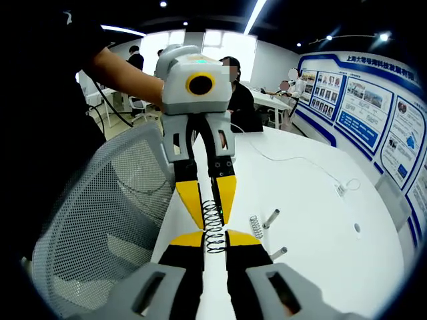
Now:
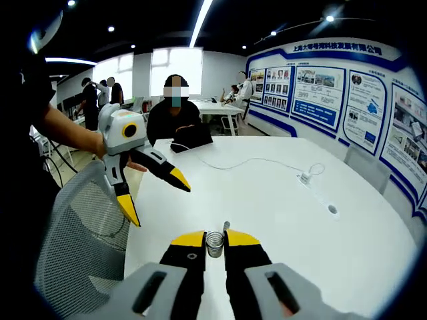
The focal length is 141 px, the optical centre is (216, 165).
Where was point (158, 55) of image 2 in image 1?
[211, 36]
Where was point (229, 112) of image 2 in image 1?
[276, 106]
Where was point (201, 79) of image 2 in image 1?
[253, 67]
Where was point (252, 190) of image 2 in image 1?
[296, 187]
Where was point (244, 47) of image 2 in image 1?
[299, 44]
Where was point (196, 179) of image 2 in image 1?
[246, 163]
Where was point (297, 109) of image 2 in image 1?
[342, 121]
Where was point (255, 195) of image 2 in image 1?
[297, 193]
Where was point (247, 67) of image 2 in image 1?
[300, 65]
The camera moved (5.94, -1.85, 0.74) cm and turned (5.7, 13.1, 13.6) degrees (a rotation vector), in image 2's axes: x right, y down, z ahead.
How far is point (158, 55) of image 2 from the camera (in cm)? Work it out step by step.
In image 1: (211, 36)
Lens distortion: too large to triangulate
Depth by eye ≈ 317.9 cm
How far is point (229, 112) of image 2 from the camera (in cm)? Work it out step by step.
In image 1: (276, 106)
Lens distortion: too large to triangulate
Depth by eye ≈ 212.6 cm
